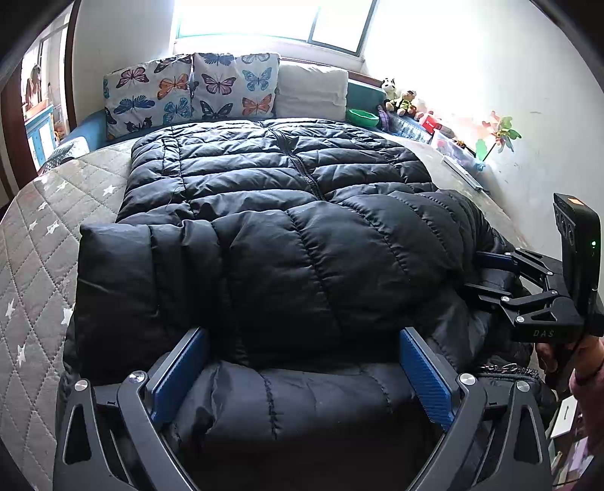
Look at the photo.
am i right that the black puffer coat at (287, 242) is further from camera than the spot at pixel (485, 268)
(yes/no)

no

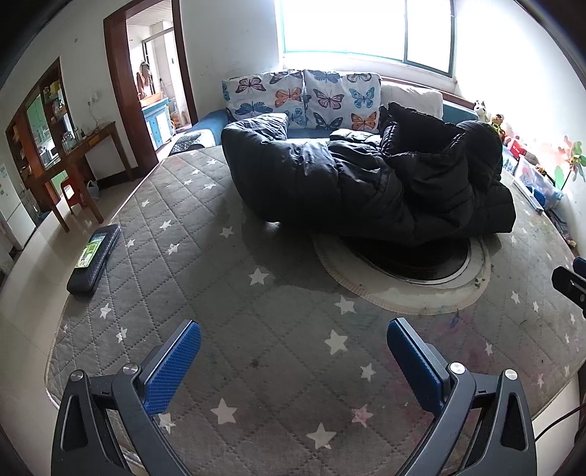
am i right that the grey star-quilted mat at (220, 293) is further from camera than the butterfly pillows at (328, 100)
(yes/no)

no

